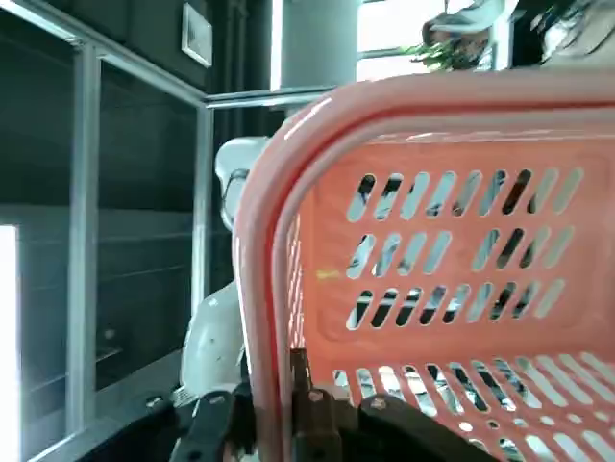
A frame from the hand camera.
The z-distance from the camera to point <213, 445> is 3 inches.
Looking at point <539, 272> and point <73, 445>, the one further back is point <539, 272>.
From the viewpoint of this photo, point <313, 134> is 3 inches away.
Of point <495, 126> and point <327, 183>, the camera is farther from point <327, 183>.
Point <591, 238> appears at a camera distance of 10 inches.
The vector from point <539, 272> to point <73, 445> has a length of 11 inches.
